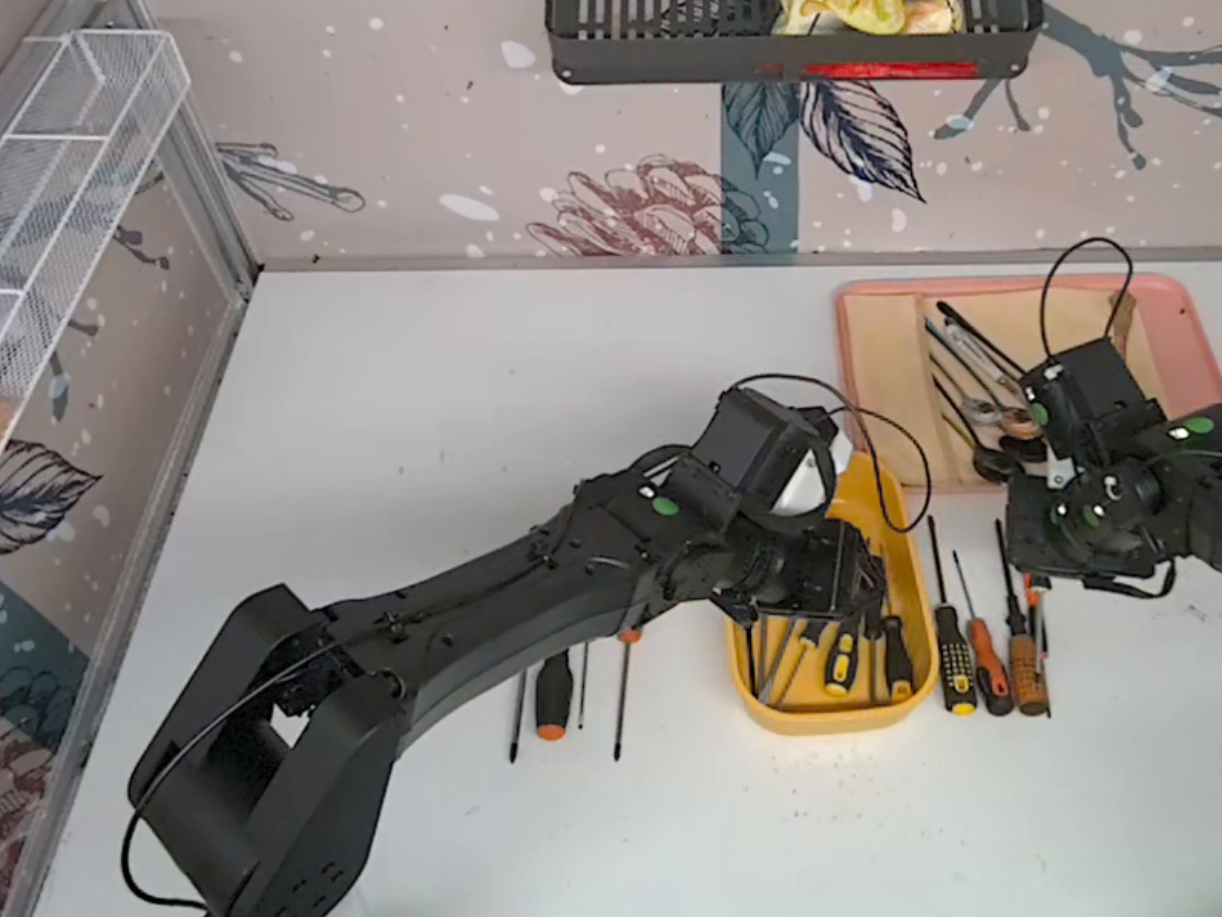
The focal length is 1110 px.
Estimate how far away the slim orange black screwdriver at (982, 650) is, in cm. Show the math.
Endpoints: (960, 585), (1004, 716)
True size ≈ 11.7 cm
Size in pixels = √((1004 − 960)² + (716 − 585)²) = 138 px
Depth = focal length × true size / size in pixels = 1110 × 11.7 / 138 = 94.1 cm
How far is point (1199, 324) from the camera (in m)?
1.168
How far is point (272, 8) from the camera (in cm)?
103.9
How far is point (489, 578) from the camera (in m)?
0.548
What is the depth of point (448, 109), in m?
1.130
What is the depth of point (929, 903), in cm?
83.3
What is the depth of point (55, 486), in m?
0.955
